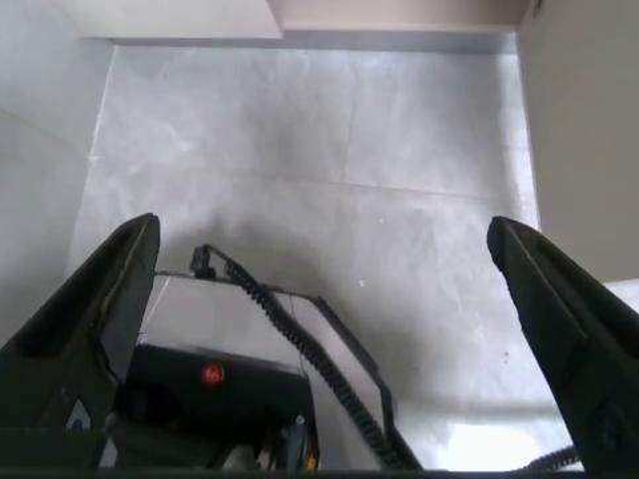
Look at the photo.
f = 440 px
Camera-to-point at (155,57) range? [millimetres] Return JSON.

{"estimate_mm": 939}

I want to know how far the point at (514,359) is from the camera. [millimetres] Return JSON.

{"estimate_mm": 733}

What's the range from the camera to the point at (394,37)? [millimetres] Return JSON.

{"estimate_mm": 758}

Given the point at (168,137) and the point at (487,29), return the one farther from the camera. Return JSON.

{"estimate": "point at (168,137)"}

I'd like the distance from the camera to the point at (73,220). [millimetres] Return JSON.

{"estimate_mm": 900}

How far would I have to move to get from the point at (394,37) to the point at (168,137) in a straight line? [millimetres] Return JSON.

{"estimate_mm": 492}

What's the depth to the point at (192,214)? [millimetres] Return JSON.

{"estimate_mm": 870}

